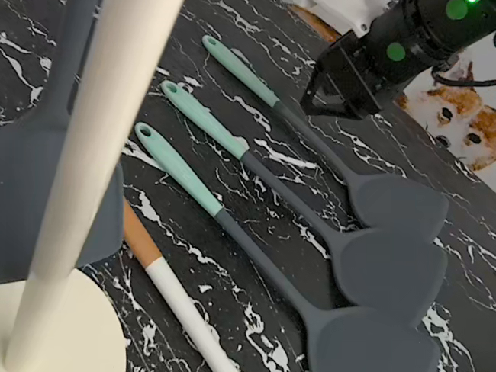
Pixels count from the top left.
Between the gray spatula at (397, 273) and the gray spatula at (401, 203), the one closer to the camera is the gray spatula at (397, 273).
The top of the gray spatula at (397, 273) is 1.9 inches above the table.
